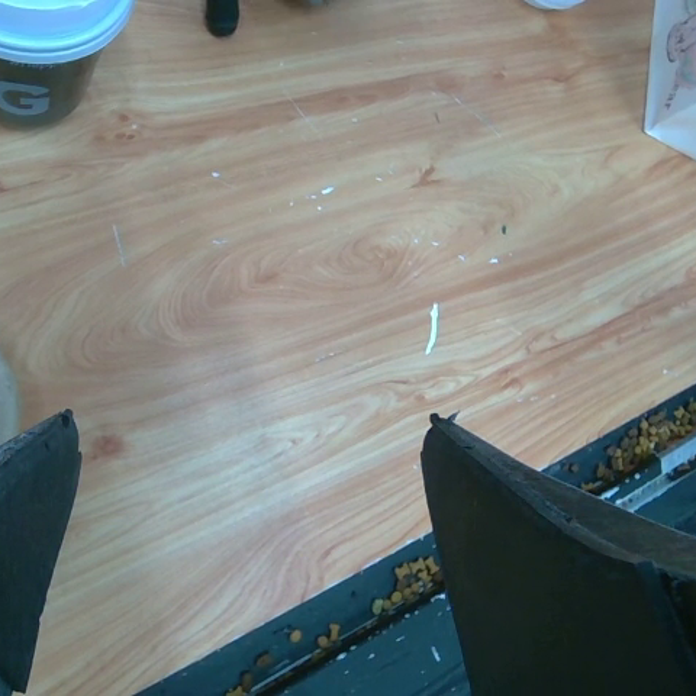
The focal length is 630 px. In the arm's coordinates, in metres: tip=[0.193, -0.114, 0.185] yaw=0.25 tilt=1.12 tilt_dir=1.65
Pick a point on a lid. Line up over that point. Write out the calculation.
Lid: pixel (38, 32)
Spot straight below the gripper: (136, 454)
Error right in the image ≈ -0.059 m
Error up in the image ≈ 0.150 m
Image right, in the arm's axes = (cos(yaw), sin(yaw)) = (cos(0.25), sin(0.25)) = (0.969, 0.247)
Image up, in the arm's axes = (-sin(yaw), cos(yaw)) = (-0.247, 0.969)
Move = error right · image right + error up · image up = -0.059 · (0.969, 0.247) + 0.150 · (-0.247, 0.969) = (-0.094, 0.131) m
Target = tip + move = (0.193, -0.114) + (-0.094, 0.131) = (0.099, 0.017) m
Distance to move = √((-0.094)² + 0.131²) = 0.161 m
Lined up to begin with (within 0.02 m)? 0.161 ≥ 0.02, so no
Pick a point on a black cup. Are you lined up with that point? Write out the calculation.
Black cup: pixel (25, 94)
Spot straight below the gripper: (136, 454)
Error right in the image ≈ -0.064 m
Error up in the image ≈ 0.154 m
Image right, in the arm's axes = (cos(yaw), sin(yaw)) = (cos(0.25), sin(0.25)) = (0.969, 0.247)
Image up, in the arm's axes = (-sin(yaw), cos(yaw)) = (-0.247, 0.969)
Move = error right · image right + error up · image up = -0.064 · (0.969, 0.247) + 0.154 · (-0.247, 0.969) = (-0.100, 0.133) m
Target = tip + move = (0.193, -0.114) + (-0.100, 0.133) = (0.093, 0.019) m
Distance to move = √((-0.100)² + 0.133²) = 0.166 m
Lined up (within 0.02 m)? 0.166 ≥ 0.02, so no
